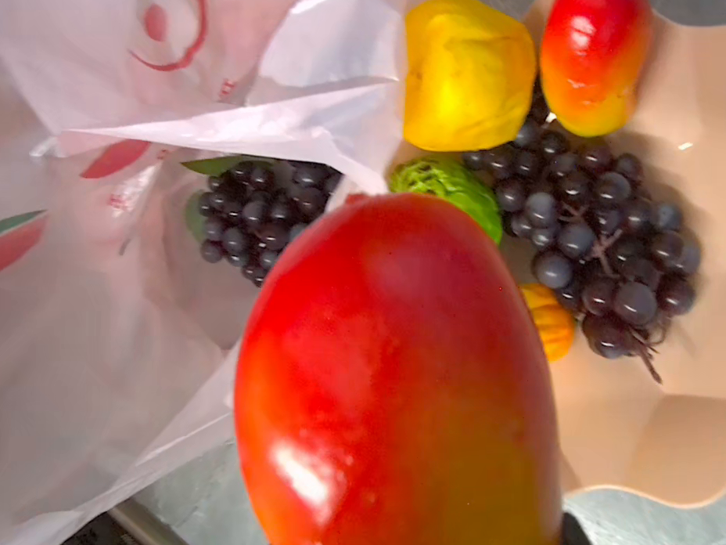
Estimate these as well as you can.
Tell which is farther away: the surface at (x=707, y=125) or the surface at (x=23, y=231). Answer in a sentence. The surface at (x=23, y=231) is the more distant one.
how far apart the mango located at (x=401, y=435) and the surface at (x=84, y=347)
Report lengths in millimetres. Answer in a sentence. They're about 388 millimetres apart.
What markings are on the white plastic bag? The white plastic bag has red printed shapes and small red writing on it.
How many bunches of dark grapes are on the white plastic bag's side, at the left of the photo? One bunch
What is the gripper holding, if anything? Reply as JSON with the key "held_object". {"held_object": "red and yellow mango-like fruit"}
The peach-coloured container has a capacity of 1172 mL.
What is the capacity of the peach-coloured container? 1172 mL
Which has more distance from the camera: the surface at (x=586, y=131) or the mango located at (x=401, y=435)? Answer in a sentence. It would be the surface at (x=586, y=131).
